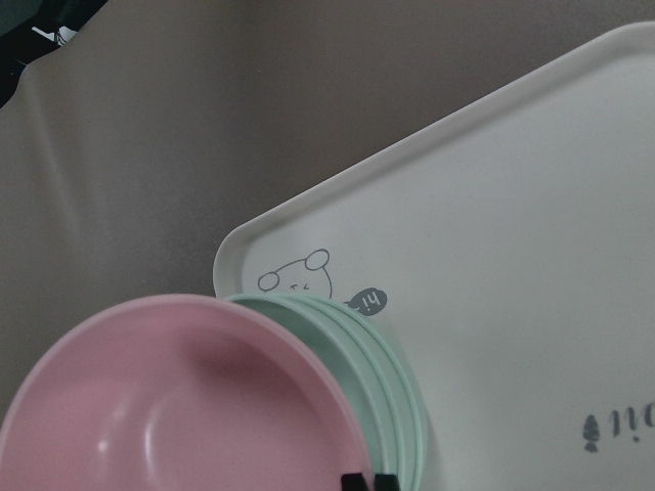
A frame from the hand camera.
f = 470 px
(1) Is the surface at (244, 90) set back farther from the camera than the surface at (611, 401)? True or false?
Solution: true
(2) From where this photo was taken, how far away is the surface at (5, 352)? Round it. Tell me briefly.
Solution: It's roughly 0.49 meters from the lens.
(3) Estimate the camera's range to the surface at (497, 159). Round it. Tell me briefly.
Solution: Approximately 0.26 meters.
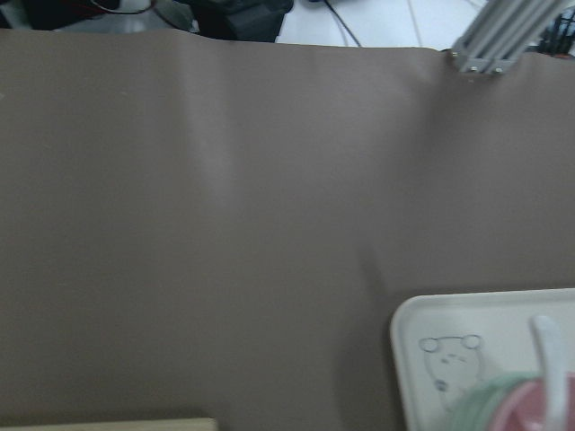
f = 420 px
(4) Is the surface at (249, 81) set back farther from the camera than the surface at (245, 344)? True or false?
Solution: true
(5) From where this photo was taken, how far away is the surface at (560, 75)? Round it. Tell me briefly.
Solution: It's roughly 0.49 meters from the lens.
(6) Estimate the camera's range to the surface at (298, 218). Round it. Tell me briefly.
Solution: Approximately 0.39 meters.
